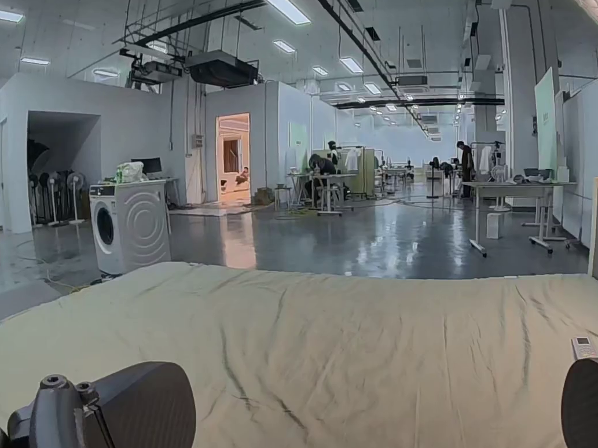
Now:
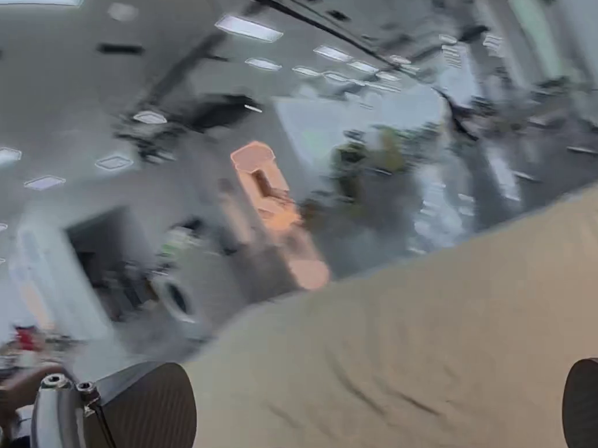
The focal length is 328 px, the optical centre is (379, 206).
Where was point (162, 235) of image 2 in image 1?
[119, 161]
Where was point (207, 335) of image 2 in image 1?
[118, 273]
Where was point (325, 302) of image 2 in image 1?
[240, 285]
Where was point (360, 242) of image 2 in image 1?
[297, 246]
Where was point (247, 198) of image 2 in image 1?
[213, 163]
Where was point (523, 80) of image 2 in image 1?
[512, 160]
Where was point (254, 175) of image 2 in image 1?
[227, 144]
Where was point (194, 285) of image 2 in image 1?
[126, 221]
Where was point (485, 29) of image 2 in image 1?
[501, 103]
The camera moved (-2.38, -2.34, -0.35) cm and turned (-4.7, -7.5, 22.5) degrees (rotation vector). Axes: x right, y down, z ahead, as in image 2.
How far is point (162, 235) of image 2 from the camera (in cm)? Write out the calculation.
In image 1: (119, 161)
Lens distortion: too large to triangulate
Depth ≈ 680.5 cm
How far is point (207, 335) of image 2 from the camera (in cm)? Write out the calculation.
In image 1: (118, 273)
Lens distortion: too large to triangulate
Depth ≈ 264.5 cm
